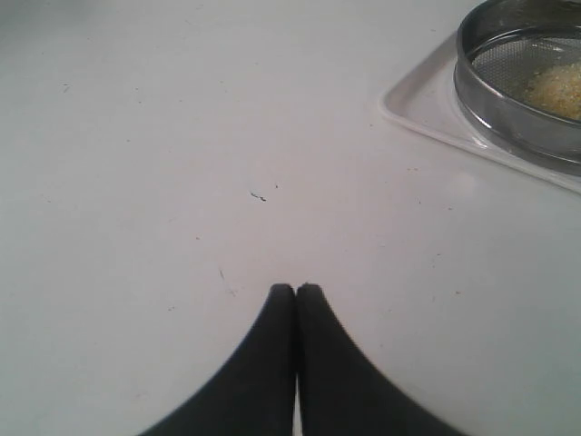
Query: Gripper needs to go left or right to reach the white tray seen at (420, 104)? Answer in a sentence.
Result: Aligning the TCP with the white tray requires a shift to the right.
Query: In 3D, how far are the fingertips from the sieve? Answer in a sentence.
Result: The gap from the gripper tips to the sieve is around 41.7 centimeters.
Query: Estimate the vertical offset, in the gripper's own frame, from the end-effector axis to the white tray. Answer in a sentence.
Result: In the wrist view, the vertical jog that puts the tool tip in line with the white tray is 1.2 centimeters up.
